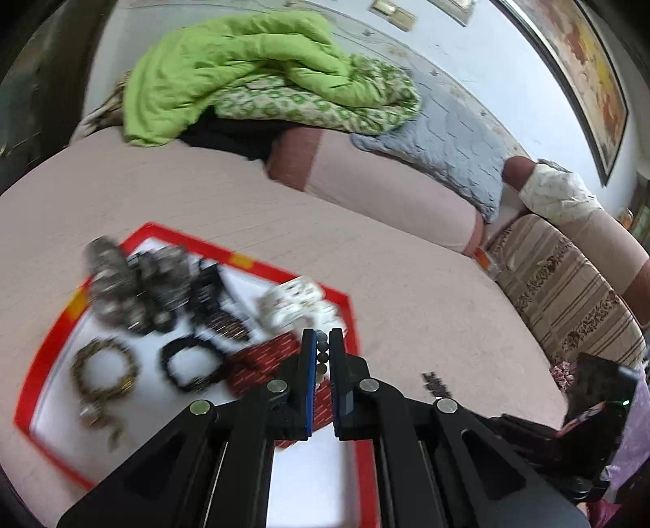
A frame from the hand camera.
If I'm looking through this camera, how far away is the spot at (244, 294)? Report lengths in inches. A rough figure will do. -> About 11 inches.
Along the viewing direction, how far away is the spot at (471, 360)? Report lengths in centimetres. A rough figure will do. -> Its depth is about 37 centimetres.
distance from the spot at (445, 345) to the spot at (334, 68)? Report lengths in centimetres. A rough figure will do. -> About 74 centimetres apart.
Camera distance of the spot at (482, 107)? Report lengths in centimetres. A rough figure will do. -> That's 76 centimetres.
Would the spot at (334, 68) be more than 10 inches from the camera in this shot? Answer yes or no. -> Yes.
